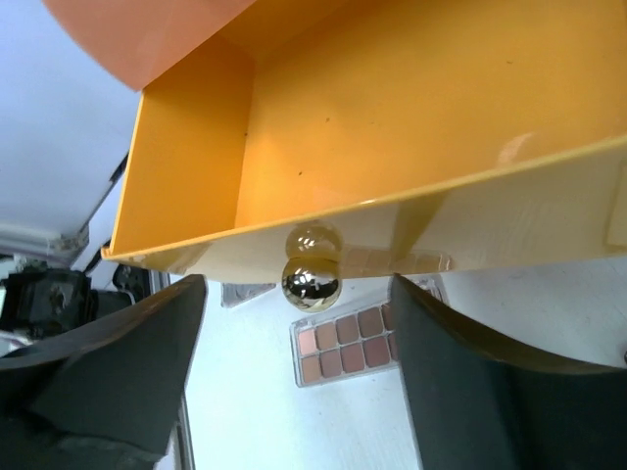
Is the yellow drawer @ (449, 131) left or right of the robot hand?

Right

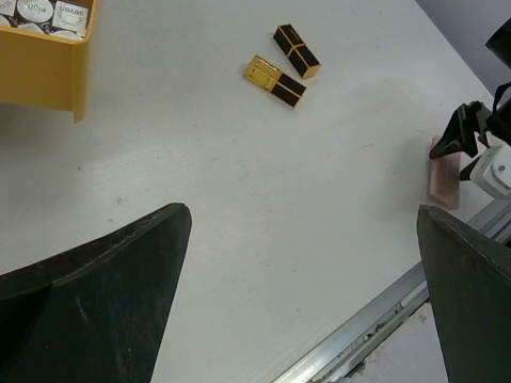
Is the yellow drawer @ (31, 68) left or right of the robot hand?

Left

